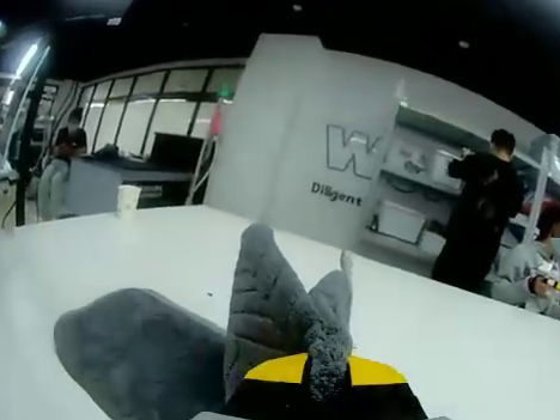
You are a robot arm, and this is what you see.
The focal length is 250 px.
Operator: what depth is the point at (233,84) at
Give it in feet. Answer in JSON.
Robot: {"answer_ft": 10.8}
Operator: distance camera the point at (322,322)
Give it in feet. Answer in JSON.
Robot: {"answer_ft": 0.4}
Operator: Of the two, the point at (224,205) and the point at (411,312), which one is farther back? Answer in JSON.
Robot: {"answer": "point at (224,205)"}
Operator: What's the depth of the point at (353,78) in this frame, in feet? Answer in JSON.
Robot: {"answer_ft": 7.8}
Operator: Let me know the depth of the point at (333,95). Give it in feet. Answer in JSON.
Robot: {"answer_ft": 8.0}
